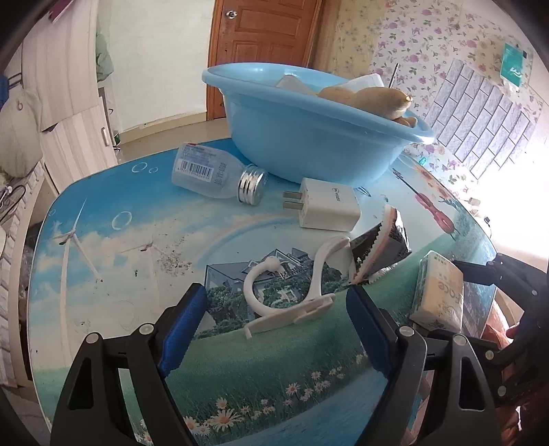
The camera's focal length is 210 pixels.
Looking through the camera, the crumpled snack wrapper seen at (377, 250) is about 4.6 inches away.
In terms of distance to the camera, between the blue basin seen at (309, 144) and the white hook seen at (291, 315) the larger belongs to the blue basin.
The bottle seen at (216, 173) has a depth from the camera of 6.0 inches.
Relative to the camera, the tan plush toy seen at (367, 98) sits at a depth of 5.0 inches.
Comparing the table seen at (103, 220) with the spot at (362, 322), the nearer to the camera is the spot at (362, 322).
